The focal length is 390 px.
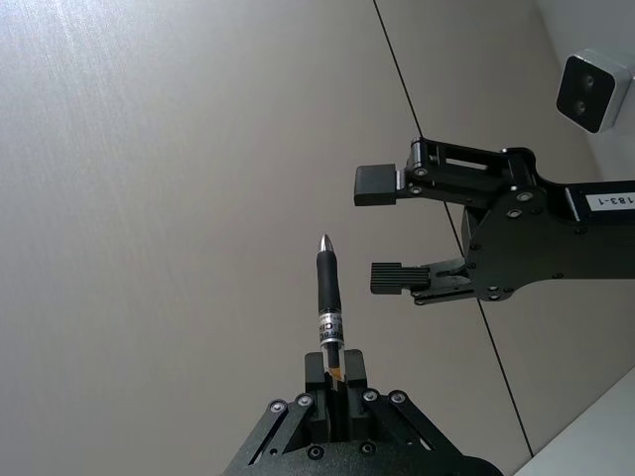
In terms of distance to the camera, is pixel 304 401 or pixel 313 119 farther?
pixel 313 119

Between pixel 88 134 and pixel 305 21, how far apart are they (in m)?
0.305

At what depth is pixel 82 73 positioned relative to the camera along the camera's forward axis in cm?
37.9

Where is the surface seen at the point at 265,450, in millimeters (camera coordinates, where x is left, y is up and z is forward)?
(19, -76, 134)

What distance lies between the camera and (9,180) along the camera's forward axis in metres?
0.339

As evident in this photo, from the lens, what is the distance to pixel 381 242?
0.493 meters

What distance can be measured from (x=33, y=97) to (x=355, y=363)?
38.4 cm

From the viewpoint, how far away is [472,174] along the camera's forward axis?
0.161 meters

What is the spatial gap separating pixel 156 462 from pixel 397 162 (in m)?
0.433

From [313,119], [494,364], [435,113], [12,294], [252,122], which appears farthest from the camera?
[435,113]

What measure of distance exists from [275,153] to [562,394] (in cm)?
54.4

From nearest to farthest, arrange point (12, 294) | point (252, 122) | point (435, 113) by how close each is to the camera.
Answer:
1. point (12, 294)
2. point (252, 122)
3. point (435, 113)

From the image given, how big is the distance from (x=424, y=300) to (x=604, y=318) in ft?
1.968

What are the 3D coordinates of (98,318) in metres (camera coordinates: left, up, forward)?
(0.197, -0.077, 0.346)

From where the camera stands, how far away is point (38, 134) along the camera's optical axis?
35.4cm

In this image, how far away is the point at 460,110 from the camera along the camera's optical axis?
60.6 centimetres

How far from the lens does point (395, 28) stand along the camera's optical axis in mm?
579

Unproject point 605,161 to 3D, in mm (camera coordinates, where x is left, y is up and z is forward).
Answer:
(-536, 133, 723)

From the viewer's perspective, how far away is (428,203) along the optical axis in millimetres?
540

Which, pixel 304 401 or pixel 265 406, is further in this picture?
pixel 265 406

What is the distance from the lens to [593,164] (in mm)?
732

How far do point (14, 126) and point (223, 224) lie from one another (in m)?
0.204

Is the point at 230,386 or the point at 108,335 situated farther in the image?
the point at 230,386
